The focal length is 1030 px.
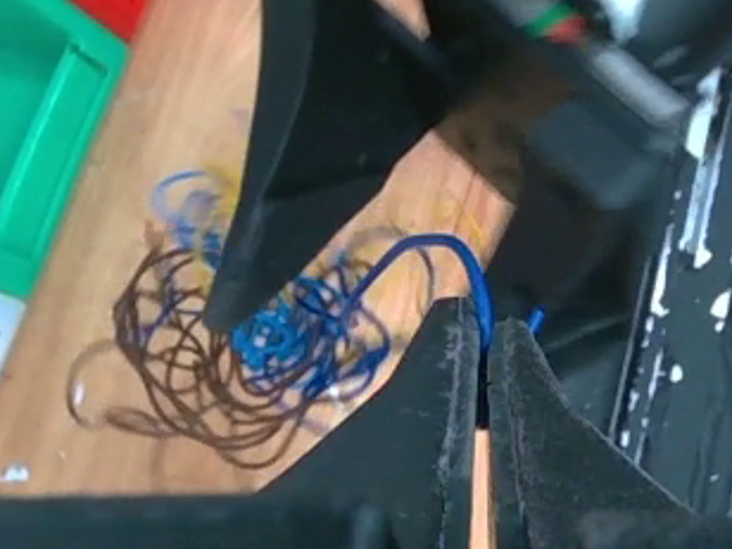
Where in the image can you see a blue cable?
(483, 293)

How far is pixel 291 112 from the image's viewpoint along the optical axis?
223 millimetres

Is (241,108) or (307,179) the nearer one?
(307,179)

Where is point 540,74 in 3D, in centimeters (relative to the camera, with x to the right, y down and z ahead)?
(3.1, -3.6, 17.9)

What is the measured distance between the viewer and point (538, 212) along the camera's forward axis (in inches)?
7.34

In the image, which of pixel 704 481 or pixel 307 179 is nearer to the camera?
pixel 307 179

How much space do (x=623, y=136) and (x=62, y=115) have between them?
0.334 metres

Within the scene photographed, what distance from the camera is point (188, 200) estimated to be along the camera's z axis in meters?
0.494

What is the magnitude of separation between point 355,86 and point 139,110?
0.288 metres

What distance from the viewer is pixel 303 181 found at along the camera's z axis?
243 millimetres

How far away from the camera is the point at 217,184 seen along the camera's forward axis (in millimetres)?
498

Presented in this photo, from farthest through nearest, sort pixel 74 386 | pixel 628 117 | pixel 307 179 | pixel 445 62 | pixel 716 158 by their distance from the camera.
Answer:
pixel 716 158 → pixel 74 386 → pixel 307 179 → pixel 445 62 → pixel 628 117

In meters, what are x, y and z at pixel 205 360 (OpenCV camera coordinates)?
(-0.071, 0.038, 0.484)

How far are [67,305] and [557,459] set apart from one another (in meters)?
0.418

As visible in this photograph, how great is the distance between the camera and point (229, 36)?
1.670 feet

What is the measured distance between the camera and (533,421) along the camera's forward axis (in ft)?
0.327

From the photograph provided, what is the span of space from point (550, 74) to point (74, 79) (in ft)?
1.060

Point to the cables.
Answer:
(222, 362)

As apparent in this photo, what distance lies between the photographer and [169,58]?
1.653 feet
